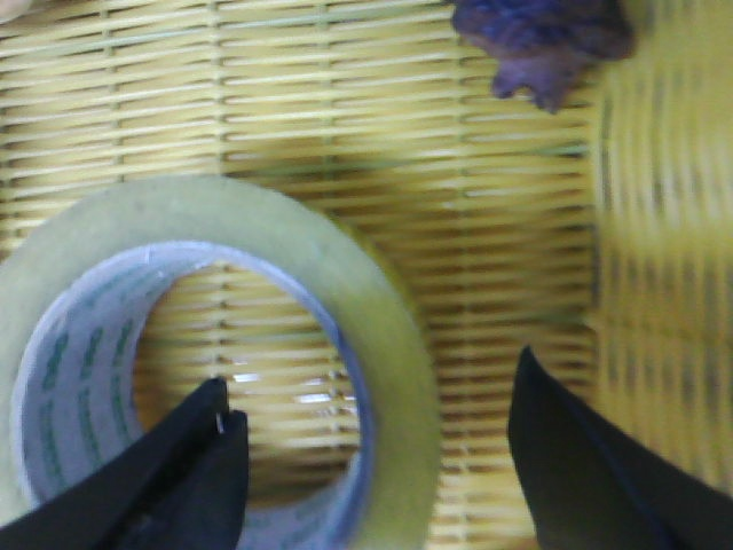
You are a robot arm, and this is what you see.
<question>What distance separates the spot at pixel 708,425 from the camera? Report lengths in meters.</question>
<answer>0.127 meters</answer>
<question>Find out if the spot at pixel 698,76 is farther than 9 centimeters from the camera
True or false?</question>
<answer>true</answer>
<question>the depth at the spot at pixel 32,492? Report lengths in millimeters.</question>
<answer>127 millimeters</answer>
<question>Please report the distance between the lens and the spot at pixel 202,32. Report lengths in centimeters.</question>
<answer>16.8 centimeters</answer>
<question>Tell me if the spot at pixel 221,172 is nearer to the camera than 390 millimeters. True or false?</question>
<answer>true</answer>
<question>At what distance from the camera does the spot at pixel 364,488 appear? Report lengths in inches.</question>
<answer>4.6 inches</answer>
